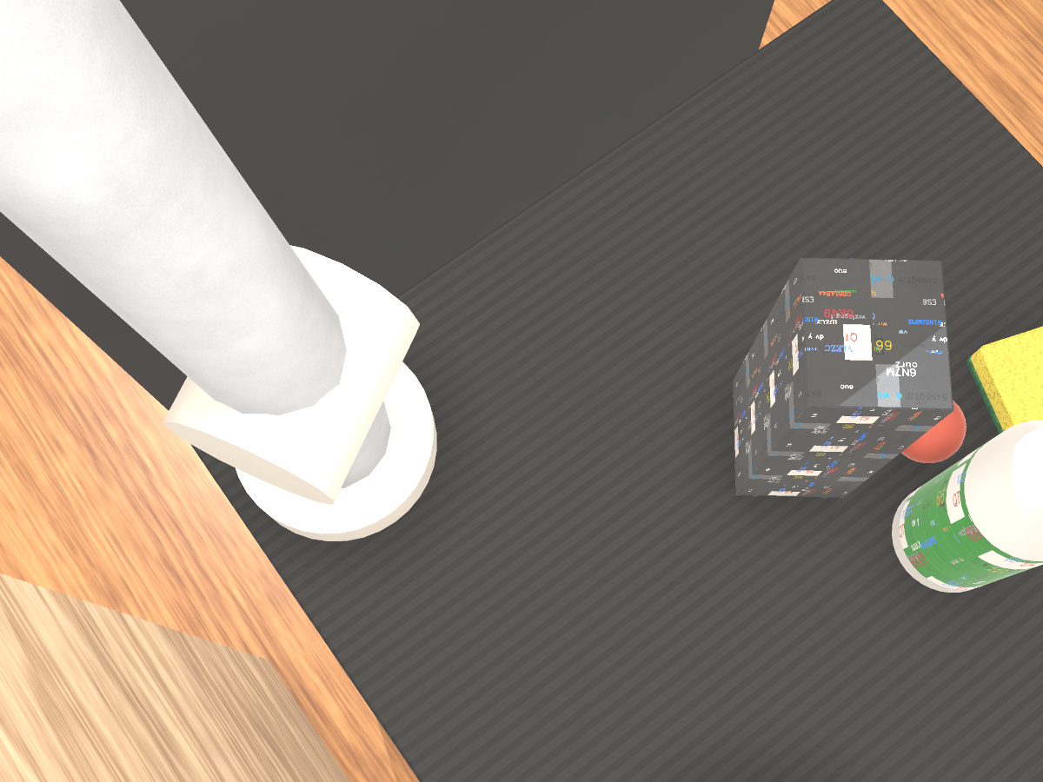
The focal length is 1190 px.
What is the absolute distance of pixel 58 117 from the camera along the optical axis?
1.055 feet

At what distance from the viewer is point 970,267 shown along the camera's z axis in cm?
75.7

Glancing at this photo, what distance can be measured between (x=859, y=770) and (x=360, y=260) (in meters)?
0.473

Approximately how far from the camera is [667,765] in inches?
26.46

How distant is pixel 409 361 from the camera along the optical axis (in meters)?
0.742

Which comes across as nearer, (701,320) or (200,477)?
(701,320)

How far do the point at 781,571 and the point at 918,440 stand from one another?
11.0 cm

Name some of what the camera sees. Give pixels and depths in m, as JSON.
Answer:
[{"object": "box", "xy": [841, 376], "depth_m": 0.533}]

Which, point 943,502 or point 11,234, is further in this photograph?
point 943,502

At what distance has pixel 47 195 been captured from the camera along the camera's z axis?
1.138 feet

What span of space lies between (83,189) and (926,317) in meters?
0.367

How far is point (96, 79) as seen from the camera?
0.324 m

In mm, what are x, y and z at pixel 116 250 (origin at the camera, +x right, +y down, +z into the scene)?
(-130, -45, 382)

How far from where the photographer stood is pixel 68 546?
1.548 meters

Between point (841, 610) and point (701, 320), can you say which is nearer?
point (841, 610)

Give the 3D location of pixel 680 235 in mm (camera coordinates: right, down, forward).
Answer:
(103, -100, 765)

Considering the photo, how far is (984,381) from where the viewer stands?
72.2cm

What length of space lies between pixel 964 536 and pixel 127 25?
0.463 meters
